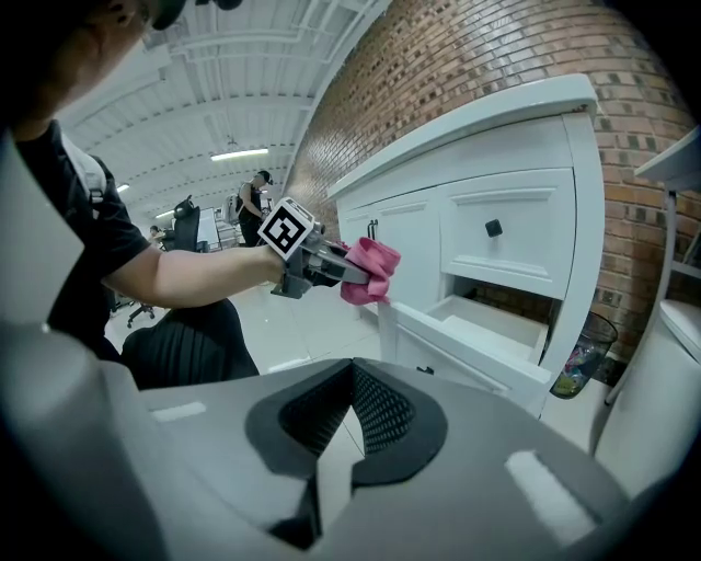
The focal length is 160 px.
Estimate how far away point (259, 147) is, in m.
3.007
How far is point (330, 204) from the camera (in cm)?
214.6
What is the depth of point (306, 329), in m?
1.049
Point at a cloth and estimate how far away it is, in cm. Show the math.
Location: (371, 270)
Edges: (359, 305), (376, 241)
Size in pixels = √((376 − 359)² + (305 − 241)²) = 66 px
True size ≈ 11.2 cm
Distance from the camera = focal length × true size ÷ size in pixels = 160 × 11.2 ÷ 66 = 27.2 cm
